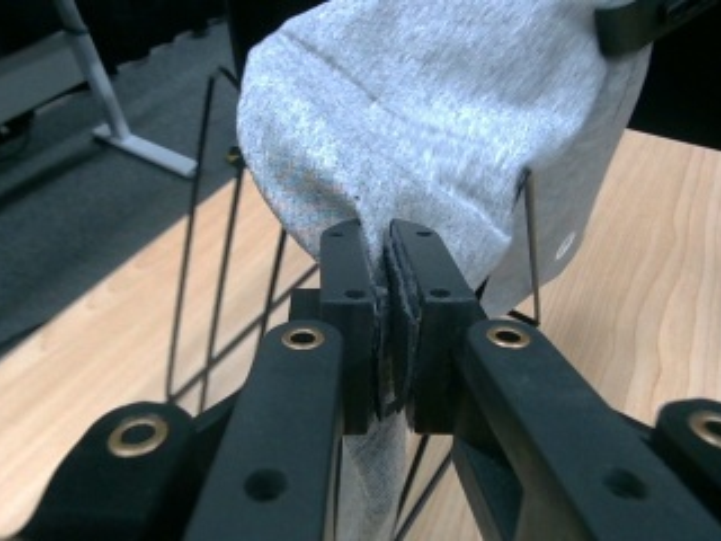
Question: Depth to the spot at 539,104, please. I need it in inches. Number only.
Answer: 7.0

Question: What's the distance from my viewpoint to the spot at 46,406? I need it in inches. Number only.
Answer: 12.0

Question: Need depth of the spot at 692,167 from the camera. I need it in inches. Number only.
Answer: 18.0

Question: What depth does the camera see the spot at 307,41 at? I need it in inches. Number only.
Answer: 6.4

